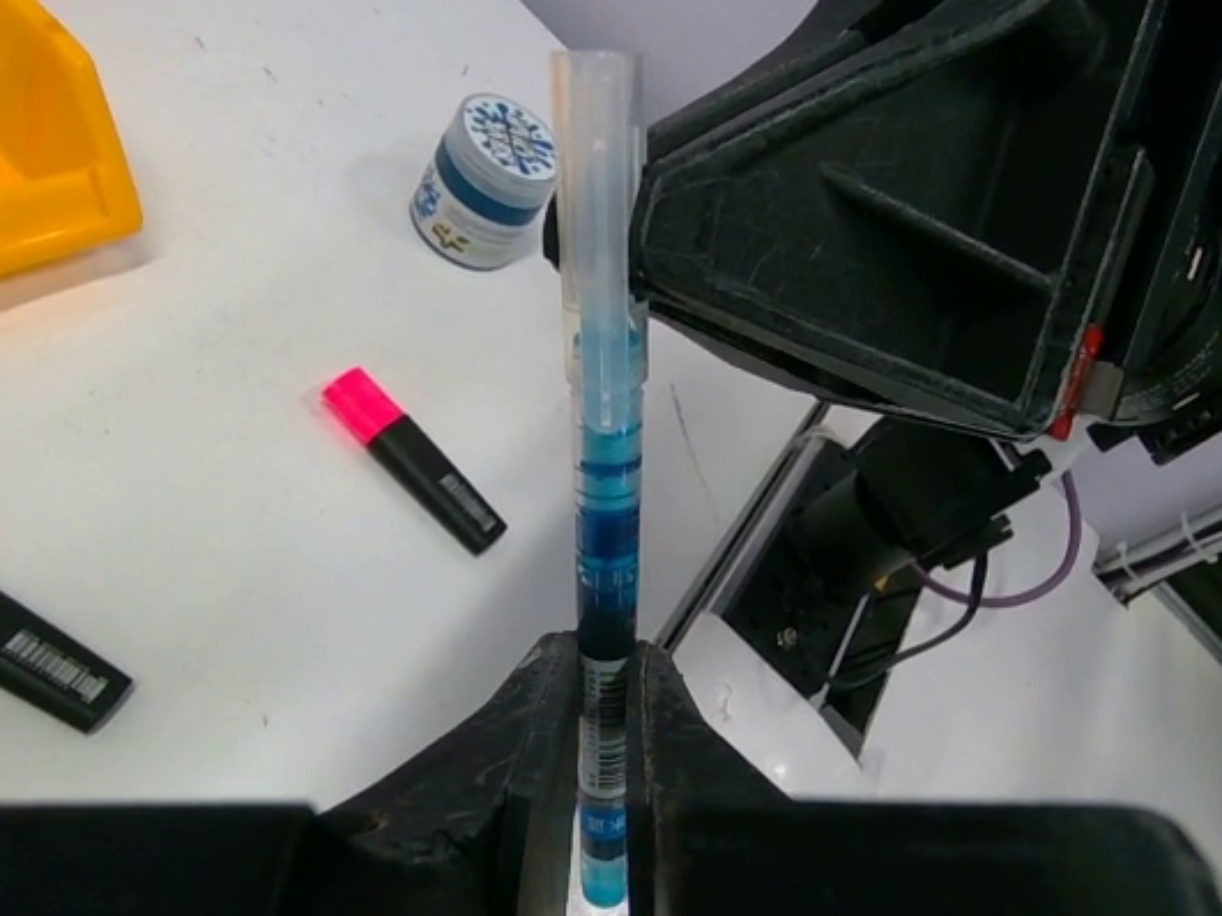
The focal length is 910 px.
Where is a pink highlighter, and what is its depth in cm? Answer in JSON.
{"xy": [415, 459], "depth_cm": 42.2}
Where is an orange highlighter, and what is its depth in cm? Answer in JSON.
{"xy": [8, 645], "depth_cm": 29.7}
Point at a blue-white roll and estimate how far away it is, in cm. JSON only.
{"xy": [486, 180], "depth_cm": 47.2}
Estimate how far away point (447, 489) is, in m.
0.42
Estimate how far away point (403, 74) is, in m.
0.57
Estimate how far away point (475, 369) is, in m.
0.49
